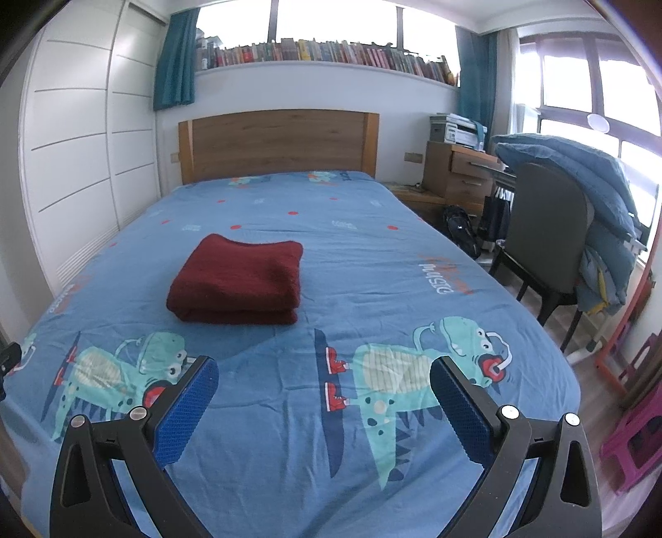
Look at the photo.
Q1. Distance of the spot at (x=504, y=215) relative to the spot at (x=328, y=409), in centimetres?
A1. 193.6cm.

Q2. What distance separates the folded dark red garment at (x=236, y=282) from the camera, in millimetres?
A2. 432mm.

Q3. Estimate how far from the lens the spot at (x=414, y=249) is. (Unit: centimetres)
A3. 74.0cm.

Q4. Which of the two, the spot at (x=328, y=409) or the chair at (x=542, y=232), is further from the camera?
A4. The chair at (x=542, y=232).

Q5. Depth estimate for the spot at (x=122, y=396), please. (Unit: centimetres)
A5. 26.3cm.

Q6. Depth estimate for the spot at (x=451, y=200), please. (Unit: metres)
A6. 1.742m.

